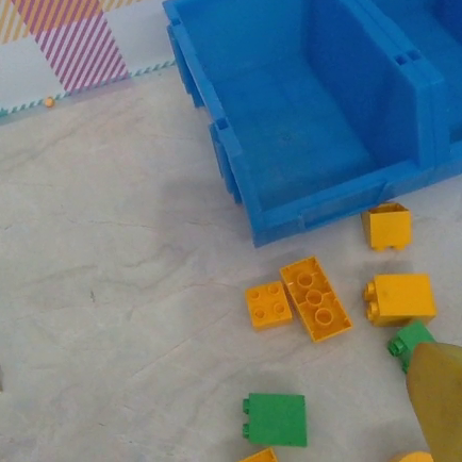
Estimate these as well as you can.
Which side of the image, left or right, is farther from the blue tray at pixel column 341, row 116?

Left

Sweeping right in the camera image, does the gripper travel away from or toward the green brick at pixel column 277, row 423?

Toward

